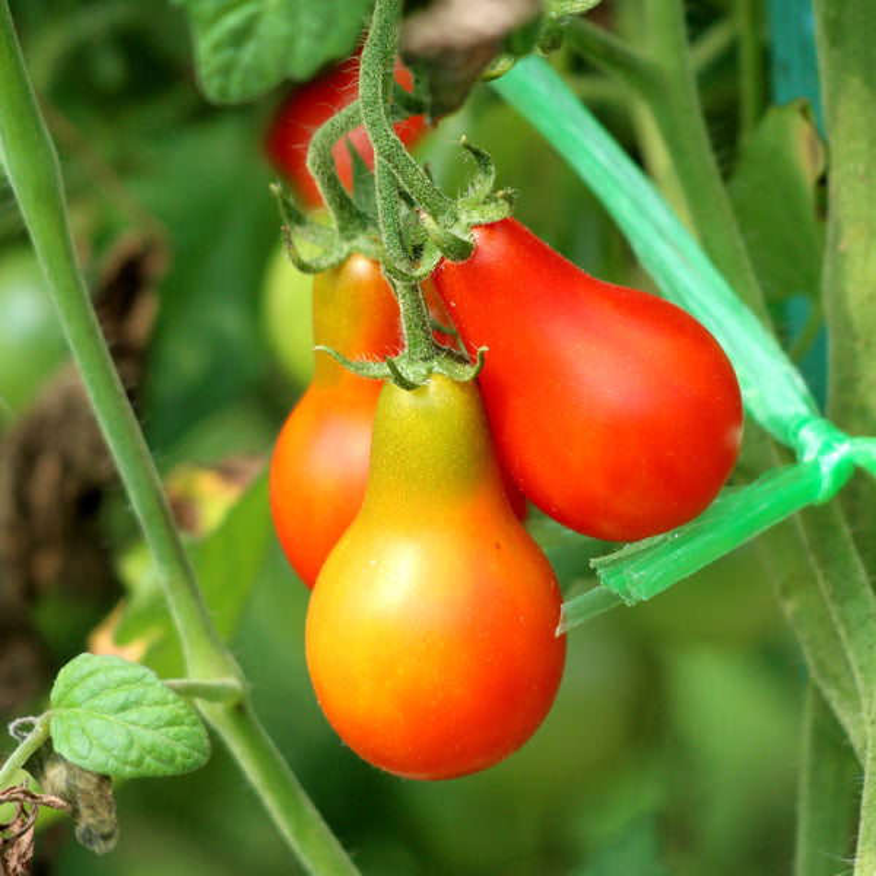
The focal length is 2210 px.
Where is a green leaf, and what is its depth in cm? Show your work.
Location: (781, 202)
Opposite edges: (780, 107), (784, 300)
Span in pixels = sqrt((784 - 780)^2 + (300 - 107)^2) = 193 px
True span: about 3.1 cm
Depth = focal length * true span / span in pixels = 2210 * 3.1 / 193 = 35.5 cm
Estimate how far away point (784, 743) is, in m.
0.487
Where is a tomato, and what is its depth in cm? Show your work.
Location: (434, 600)
Opposite edges: (434, 375), (437, 778)
Span in pixels = sqrt((437 - 434)^2 + (778 - 375)^2) = 403 px
True span: about 4.7 cm
Depth = focal length * true span / span in pixels = 2210 * 4.7 / 403 = 25.8 cm
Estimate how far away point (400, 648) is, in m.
0.253
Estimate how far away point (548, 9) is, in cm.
26.8
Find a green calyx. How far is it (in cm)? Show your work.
Location: (413, 367)
Opposite edges: (314, 348), (482, 367)
Span in pixels = sqrt((482 - 314)^2 + (367 - 348)^2) = 169 px
True span: about 2.0 cm
Depth = focal length * true span / span in pixels = 2210 * 2.0 / 169 = 26.2 cm
